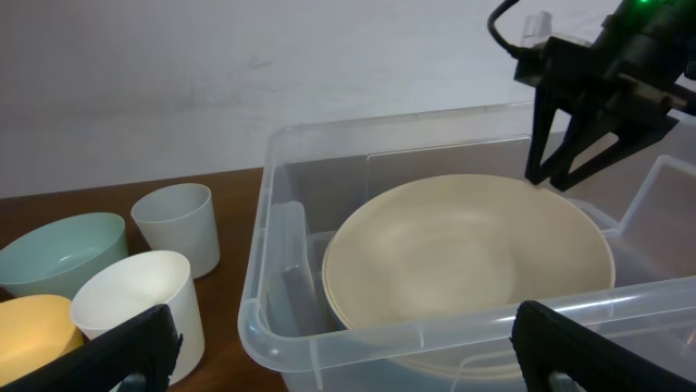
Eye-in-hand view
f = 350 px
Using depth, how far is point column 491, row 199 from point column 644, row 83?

roughly 152 millimeters

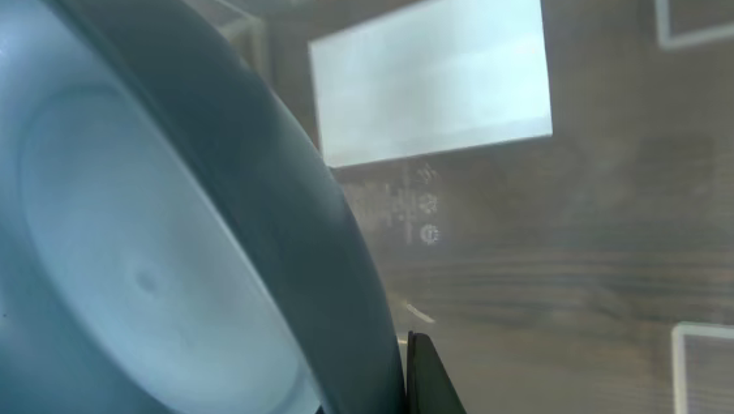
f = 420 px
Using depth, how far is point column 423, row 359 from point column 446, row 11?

roughly 166 millimeters

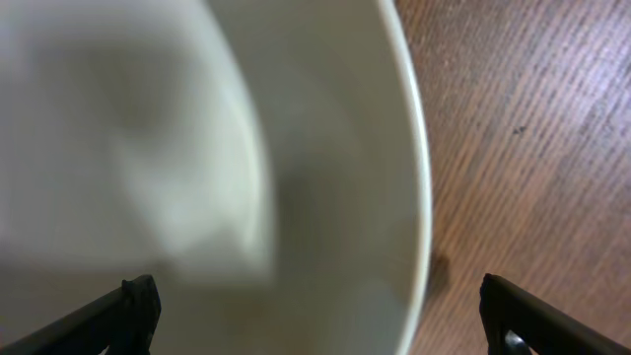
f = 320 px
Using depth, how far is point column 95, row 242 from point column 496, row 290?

roughly 138 millimeters

